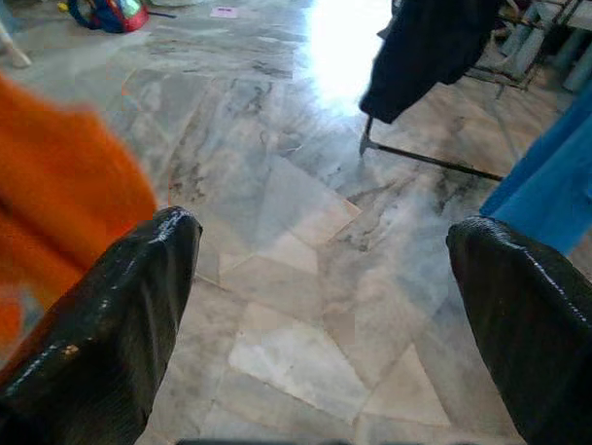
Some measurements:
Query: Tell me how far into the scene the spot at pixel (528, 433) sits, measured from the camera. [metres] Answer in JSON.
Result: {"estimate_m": 0.072}
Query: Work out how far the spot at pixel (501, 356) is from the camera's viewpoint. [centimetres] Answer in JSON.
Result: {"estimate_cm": 7.9}
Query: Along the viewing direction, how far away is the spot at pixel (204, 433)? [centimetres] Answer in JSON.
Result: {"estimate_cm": 71.5}
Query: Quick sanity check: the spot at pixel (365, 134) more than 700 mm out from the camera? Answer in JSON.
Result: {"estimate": true}
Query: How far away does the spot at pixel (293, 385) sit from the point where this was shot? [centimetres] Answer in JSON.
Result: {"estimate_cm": 78.2}
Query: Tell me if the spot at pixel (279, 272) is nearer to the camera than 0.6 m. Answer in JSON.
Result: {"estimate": false}
